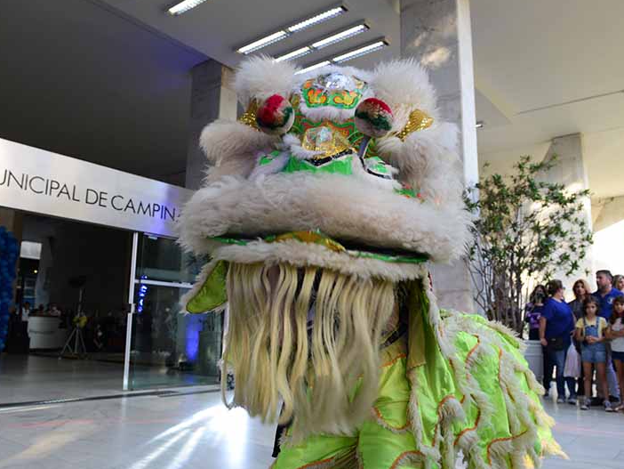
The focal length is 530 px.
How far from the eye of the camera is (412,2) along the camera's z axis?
21.8 ft

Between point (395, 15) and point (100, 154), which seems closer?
point (395, 15)

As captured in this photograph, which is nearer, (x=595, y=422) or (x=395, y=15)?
(x=595, y=422)

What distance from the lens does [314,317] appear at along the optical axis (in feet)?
3.59

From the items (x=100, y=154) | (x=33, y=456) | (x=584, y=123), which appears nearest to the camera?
(x=33, y=456)

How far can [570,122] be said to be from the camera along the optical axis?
11537mm

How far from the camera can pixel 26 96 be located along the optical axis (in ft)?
36.8

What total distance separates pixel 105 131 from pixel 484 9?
938cm

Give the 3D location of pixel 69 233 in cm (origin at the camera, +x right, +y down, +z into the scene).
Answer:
(-1056, -4, 2309)

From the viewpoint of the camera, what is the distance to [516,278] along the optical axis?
22.0 feet

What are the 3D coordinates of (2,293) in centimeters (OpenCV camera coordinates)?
(-815, 154, 1399)

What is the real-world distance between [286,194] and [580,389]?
7440 millimetres

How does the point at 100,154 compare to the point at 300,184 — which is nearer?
the point at 300,184

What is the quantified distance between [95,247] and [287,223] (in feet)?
77.5

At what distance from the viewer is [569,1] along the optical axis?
7362mm

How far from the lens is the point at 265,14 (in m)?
7.63

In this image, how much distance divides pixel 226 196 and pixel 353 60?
809cm

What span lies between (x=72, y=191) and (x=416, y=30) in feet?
15.5

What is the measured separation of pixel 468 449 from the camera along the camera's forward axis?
1.44 meters

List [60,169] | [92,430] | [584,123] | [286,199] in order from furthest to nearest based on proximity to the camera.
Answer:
[584,123]
[60,169]
[92,430]
[286,199]

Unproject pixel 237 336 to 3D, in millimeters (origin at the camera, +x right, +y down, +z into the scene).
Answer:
(-167, 230, 1189)

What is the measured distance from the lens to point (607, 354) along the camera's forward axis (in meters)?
6.31

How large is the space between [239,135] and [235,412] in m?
4.80
